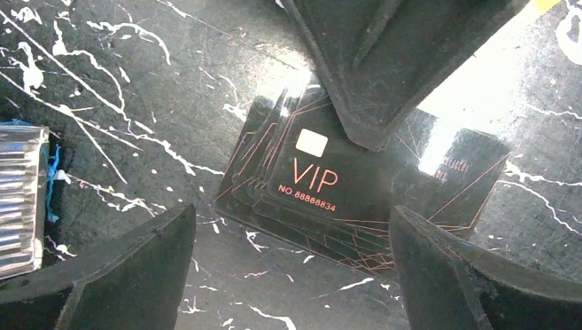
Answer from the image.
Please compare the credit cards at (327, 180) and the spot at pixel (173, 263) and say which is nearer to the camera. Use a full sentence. Between the credit cards at (327, 180) and the spot at pixel (173, 263), the one more in the foreground is the spot at pixel (173, 263).
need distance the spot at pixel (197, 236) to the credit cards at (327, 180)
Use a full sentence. The vector from the spot at pixel (197, 236) to the credit cards at (327, 180) has a length of 7 centimetres.
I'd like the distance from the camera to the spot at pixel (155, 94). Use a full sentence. From the viewpoint of this photo, the spot at pixel (155, 94) is 17 centimetres away.
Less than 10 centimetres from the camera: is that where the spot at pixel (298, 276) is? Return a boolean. false
